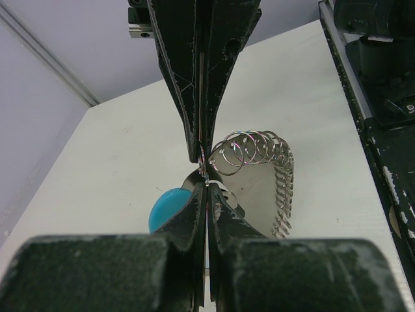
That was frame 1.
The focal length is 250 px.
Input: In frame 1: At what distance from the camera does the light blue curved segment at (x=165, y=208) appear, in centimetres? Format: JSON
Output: {"result_cm": 16.8}
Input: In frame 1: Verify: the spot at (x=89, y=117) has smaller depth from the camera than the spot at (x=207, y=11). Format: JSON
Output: {"result": false}
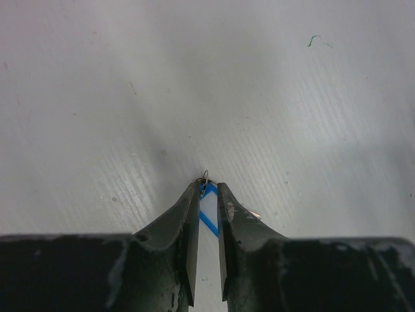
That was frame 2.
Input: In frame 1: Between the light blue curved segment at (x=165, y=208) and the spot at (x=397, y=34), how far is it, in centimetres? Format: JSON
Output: {"result_cm": 29.8}
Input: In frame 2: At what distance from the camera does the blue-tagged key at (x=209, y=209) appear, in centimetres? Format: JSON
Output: {"result_cm": 16.8}
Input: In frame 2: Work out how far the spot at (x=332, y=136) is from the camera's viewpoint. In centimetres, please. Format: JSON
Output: {"result_cm": 17.6}
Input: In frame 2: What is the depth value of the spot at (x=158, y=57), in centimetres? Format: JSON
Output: {"result_cm": 15.7}
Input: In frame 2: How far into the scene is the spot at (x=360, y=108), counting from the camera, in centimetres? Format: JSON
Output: {"result_cm": 17.8}
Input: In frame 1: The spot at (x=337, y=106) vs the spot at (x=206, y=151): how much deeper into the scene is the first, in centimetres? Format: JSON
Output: {"result_cm": 20.1}
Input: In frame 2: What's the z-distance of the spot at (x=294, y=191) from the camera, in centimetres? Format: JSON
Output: {"result_cm": 17.6}
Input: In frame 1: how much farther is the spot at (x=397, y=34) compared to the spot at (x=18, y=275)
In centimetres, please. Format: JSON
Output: {"result_cm": 23.2}
